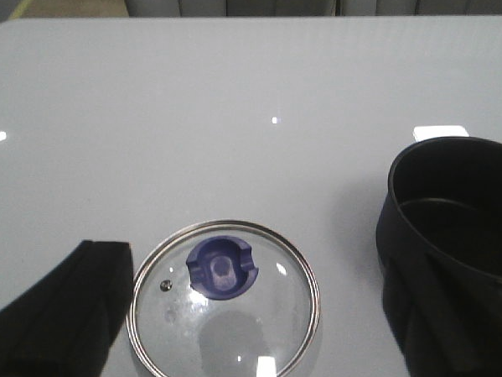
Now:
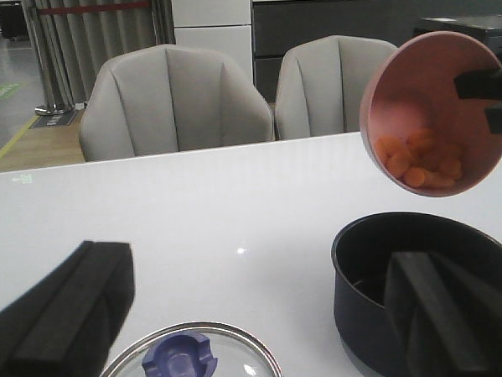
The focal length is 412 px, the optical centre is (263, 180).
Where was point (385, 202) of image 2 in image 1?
[451, 112]
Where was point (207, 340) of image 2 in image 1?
[249, 248]
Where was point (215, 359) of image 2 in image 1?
[256, 269]
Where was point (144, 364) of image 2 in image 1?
[188, 263]
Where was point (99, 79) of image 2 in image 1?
out of view
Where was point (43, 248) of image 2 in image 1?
[88, 117]
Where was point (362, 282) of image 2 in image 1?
[411, 202]
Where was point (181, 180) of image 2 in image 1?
[229, 57]
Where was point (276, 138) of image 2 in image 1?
[337, 12]
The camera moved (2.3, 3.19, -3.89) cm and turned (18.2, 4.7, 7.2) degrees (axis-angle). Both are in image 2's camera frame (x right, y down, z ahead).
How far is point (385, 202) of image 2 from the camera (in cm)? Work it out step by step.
Same point in image 1: (451, 112)
Lens distortion: small
With the camera's turn undone = (451, 112) rotated by (-18.2, -4.7, -7.2) degrees = (408, 224)
Parallax in x = 408 - 385 = 23 px
Pixels from centre = 408 - 263 = 145 px
Depth = (focal length * move right - pixels from centre * move ahead) / parallax = (412 * 2.3 - 145 * (-3.89)) / 23 = (947.6 - (-564.05)) / 23 = 1511.65 / 23 = 65.7 cm
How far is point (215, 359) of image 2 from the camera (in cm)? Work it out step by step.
Same point in image 1: (256, 269)
Lens distortion: small
With the camera's turn undone = (256, 269) rotated by (-18.2, -4.7, -7.2) degrees = (240, 425)
Parallax in y = 425 - 359 = 66 px
Pixels from centre = 425 - 180 = 245 px
Depth = (focal length * move down - pixels from centre * move ahead) / parallax = (412 * 3.19 - 245 * (-3.89)) / 66 = (1314.28 - (-953.05)) / 66 = 2267.33 / 66 = 34.4 cm
